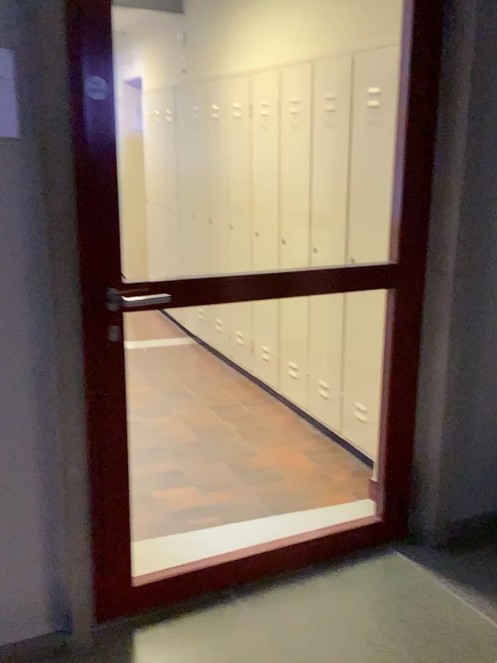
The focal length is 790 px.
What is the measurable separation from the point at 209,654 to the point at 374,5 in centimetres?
261

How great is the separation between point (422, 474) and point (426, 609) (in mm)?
540

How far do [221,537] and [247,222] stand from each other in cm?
232

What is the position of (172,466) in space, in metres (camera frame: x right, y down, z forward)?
(-0.36, 0.64, 3.73)

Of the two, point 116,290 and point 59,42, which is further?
point 116,290

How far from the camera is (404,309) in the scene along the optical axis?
2817mm

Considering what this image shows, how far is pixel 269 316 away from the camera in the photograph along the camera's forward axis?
473 cm

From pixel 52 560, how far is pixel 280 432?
2029mm

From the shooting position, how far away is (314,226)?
3993 millimetres

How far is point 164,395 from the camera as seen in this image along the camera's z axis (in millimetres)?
4860

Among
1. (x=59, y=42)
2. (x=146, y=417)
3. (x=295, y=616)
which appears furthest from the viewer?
(x=146, y=417)

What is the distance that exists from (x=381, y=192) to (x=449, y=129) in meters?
0.77

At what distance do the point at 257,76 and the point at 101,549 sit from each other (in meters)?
2.96

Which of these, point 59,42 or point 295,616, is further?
point 295,616

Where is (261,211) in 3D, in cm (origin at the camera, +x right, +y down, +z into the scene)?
(8, -69, 463)

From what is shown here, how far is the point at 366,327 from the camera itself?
375 cm

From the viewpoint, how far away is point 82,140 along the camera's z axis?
2.14 metres

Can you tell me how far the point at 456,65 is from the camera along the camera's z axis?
261cm

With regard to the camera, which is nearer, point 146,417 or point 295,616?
point 295,616

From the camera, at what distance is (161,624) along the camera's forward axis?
251 centimetres

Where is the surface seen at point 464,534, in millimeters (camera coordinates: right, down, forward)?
(846, 794, 3067)

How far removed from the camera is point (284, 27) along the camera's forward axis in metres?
4.14

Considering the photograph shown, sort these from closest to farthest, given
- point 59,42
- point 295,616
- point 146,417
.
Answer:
point 59,42 < point 295,616 < point 146,417
